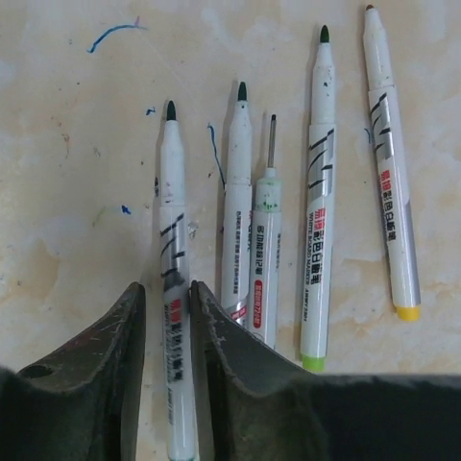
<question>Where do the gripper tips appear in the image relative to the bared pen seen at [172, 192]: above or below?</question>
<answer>below</answer>
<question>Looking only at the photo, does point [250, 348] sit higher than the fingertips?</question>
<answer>no</answer>
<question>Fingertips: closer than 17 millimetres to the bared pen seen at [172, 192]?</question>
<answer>no</answer>
